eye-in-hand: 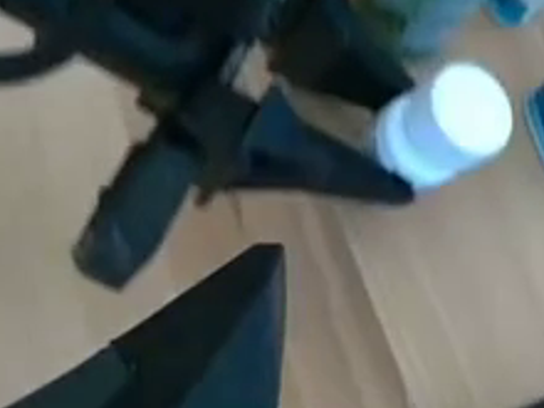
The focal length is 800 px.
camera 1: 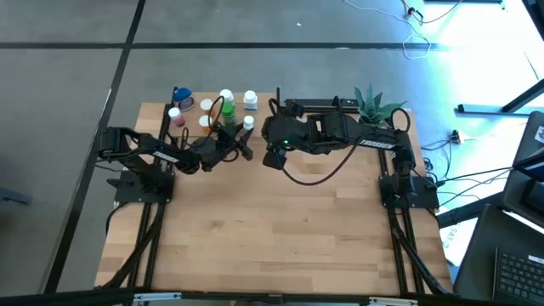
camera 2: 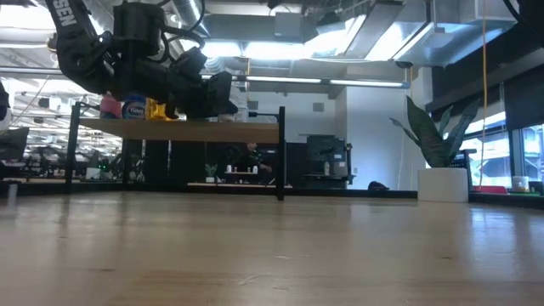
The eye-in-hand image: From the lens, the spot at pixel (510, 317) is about 32.0 centimetres away.
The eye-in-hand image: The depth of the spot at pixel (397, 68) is 31.5 centimetres.
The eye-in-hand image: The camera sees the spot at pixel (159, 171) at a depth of 24.0 centimetres.
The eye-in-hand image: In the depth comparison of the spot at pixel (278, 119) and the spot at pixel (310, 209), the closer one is the spot at pixel (278, 119).
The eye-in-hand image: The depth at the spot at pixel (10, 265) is 42.5 centimetres.
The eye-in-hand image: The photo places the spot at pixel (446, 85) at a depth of 27.2 centimetres.
